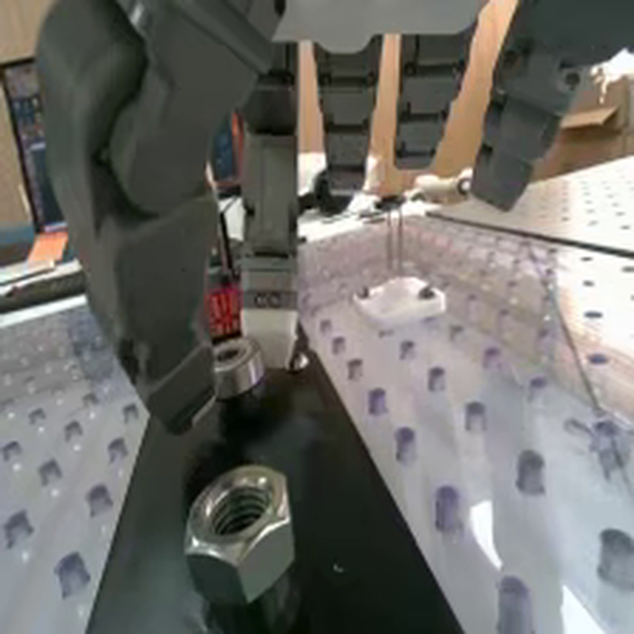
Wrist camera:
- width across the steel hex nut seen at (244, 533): 2 centimeters.
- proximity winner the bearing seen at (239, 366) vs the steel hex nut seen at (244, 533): The steel hex nut.
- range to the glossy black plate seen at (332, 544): 8 centimeters.
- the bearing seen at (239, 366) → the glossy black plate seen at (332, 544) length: 6 centimeters.
